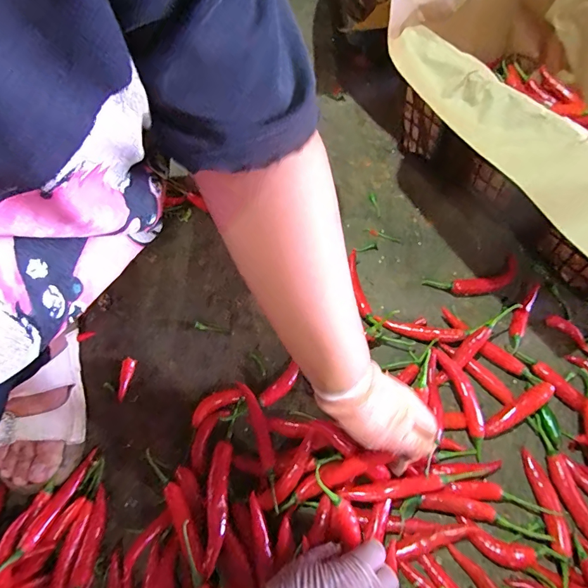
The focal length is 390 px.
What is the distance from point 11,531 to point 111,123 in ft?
1.577

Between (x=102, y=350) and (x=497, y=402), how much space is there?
21.56 inches

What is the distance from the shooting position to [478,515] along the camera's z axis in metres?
0.429

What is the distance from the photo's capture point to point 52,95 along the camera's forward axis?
5.96 inches

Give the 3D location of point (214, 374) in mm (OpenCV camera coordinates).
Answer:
(-109, 110, 539)

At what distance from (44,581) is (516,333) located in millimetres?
629

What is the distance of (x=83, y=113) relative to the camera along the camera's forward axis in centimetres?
16.5

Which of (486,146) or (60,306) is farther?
(486,146)

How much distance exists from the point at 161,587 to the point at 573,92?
0.915 m

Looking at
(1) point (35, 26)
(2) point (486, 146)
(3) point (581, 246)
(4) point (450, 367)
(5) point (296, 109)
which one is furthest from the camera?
(4) point (450, 367)

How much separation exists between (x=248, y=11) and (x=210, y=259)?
46.4 centimetres

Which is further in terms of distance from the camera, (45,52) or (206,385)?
(206,385)

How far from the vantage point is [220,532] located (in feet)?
1.361

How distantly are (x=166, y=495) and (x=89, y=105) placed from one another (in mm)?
422

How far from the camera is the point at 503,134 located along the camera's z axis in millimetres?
450

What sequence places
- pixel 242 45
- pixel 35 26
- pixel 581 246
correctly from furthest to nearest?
1. pixel 581 246
2. pixel 242 45
3. pixel 35 26

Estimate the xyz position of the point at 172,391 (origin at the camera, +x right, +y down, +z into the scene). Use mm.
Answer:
(-164, 132, 532)

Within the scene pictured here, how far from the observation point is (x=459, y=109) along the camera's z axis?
1.578 ft

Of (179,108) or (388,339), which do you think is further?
(388,339)

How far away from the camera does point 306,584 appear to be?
0.332m

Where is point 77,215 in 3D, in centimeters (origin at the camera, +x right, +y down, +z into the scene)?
(-10.9, -4.0, 19.9)

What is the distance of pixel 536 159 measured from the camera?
1.383ft

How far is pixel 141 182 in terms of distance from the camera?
275 mm
